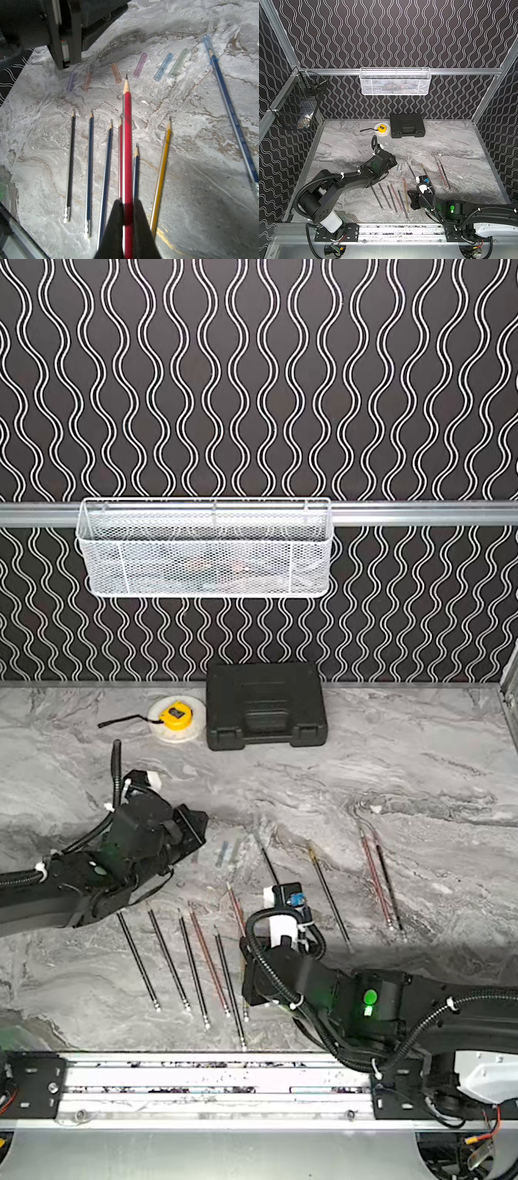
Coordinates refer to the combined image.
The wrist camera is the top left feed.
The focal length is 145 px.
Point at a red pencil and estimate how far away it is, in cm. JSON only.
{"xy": [127, 134], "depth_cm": 11.0}
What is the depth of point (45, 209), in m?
0.243
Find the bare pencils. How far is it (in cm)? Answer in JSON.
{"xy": [90, 157], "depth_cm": 23.6}
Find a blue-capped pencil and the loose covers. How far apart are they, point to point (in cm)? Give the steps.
Blue-capped pencil: pixel (233, 117), depth ~ 16.3 cm
Loose covers: pixel (140, 65), depth ~ 26.2 cm
Difference across the image ~ 13.6 cm
Depth difference = 26.2 - 16.3 = 9.9 cm
Straight-line distance = sqrt(difference across the image**2 + depth difference**2) = sqrt(13.6**2 + 9.9**2) = 16.8 cm
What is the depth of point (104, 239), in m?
0.062
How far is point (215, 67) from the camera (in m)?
0.194
